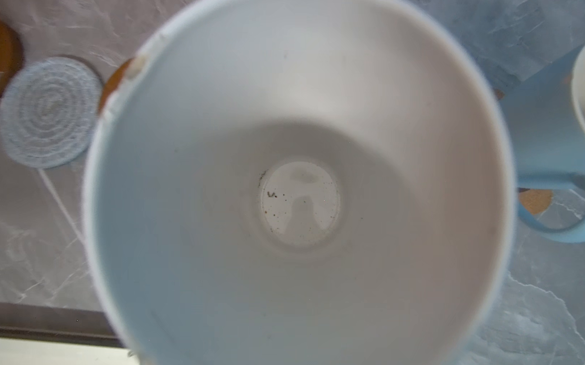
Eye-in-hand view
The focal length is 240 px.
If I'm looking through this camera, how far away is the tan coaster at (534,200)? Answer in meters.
Roughly 0.221 meters.

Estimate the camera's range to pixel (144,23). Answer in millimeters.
Pixel (144,23) sits about 265 millimeters away.

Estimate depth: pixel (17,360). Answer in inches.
Somewhere near 8.6 inches.

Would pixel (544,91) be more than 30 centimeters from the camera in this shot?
nope

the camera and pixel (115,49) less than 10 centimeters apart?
nope

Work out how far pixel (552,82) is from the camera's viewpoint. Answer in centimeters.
13.6 centimeters or so.

